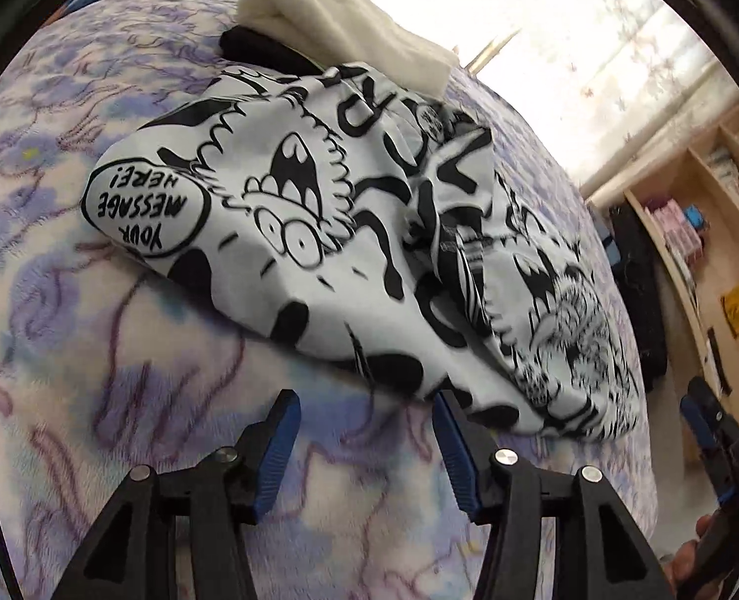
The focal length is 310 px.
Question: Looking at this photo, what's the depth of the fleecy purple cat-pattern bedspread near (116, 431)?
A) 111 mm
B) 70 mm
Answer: B

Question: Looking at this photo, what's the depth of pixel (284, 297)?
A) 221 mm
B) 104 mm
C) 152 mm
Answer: B

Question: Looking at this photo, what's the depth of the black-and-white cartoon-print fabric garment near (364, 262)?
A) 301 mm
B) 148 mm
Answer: B

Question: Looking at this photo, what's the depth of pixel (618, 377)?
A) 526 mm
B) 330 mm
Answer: B

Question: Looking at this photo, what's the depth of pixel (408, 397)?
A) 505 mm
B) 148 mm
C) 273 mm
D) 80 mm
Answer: B

